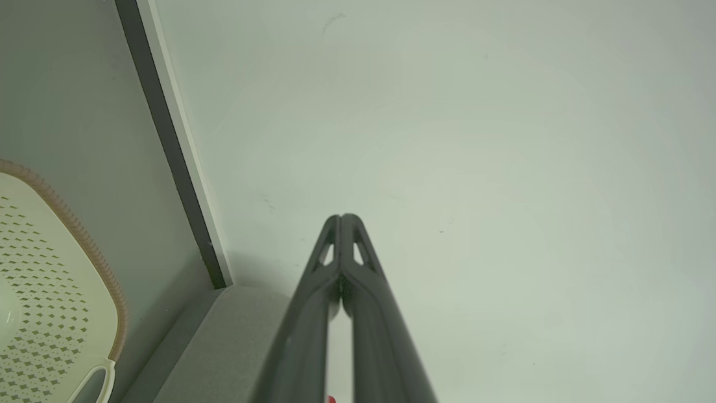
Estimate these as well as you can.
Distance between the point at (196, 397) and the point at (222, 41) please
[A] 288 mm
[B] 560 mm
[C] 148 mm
B
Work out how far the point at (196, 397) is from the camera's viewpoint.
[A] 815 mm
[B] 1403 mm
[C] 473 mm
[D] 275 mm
C
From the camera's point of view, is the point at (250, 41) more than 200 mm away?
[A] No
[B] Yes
B
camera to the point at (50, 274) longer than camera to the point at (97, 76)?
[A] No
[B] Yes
A
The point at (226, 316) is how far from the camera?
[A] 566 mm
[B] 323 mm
A
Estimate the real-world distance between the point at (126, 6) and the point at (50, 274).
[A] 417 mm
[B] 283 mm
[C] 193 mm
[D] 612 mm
A
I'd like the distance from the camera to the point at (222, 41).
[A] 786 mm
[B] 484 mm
B
